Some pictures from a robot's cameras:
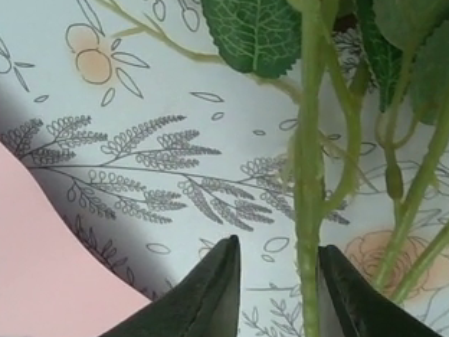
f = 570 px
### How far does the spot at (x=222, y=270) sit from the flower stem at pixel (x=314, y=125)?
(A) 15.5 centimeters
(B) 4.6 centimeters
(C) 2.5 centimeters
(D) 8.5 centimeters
B

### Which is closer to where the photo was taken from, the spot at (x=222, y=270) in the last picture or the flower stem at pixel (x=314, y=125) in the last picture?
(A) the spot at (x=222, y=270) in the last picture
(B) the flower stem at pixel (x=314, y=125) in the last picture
A

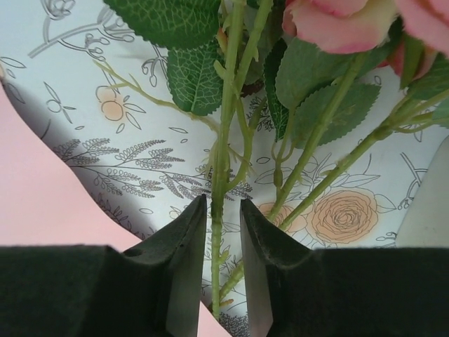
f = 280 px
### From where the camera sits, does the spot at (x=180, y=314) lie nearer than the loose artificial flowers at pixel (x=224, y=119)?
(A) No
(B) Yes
B

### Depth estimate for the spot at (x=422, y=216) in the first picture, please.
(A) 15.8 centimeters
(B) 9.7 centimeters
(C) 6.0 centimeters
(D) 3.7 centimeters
A

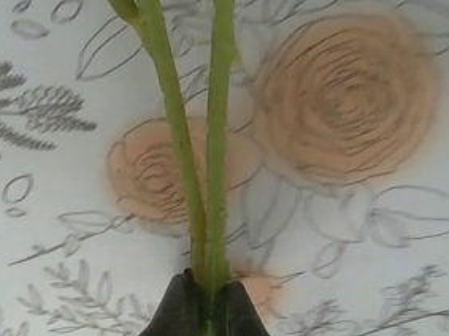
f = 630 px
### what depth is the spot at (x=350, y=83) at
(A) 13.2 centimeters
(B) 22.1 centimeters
A

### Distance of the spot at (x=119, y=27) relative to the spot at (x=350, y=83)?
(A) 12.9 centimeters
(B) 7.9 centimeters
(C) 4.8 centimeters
C

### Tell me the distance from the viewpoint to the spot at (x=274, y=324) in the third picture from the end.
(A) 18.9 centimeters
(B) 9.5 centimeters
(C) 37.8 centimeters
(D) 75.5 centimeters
A

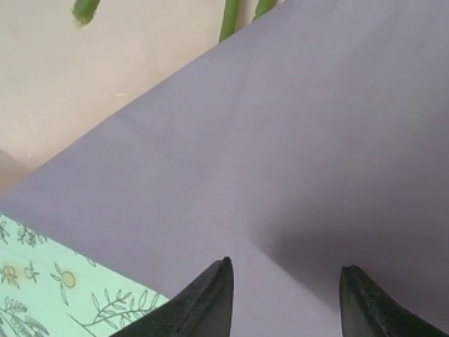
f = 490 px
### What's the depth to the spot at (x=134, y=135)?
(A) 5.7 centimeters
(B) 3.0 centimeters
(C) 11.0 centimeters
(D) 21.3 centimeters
D

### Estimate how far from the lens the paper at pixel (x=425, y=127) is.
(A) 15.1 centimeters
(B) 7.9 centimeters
A

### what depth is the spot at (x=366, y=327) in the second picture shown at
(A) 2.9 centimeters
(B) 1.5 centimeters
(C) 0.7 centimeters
A

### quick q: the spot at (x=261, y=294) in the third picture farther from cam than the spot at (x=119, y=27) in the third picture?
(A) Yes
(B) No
A

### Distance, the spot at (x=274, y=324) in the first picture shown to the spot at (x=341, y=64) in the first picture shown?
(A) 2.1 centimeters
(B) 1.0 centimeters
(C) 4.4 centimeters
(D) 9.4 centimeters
D

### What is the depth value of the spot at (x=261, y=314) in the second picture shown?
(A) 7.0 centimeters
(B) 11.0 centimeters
A

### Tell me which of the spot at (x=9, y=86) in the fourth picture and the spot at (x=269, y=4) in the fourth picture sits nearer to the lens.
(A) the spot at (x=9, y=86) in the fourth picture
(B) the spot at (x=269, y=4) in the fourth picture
B

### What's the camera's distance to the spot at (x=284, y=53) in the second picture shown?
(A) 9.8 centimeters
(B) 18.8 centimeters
A

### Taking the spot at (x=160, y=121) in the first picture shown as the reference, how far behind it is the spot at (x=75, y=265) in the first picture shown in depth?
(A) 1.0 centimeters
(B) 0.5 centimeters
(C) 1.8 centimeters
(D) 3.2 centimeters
D

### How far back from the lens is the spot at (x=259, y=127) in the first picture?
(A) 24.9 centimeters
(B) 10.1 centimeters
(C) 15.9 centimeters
C

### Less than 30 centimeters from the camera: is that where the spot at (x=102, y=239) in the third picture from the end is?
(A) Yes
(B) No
A

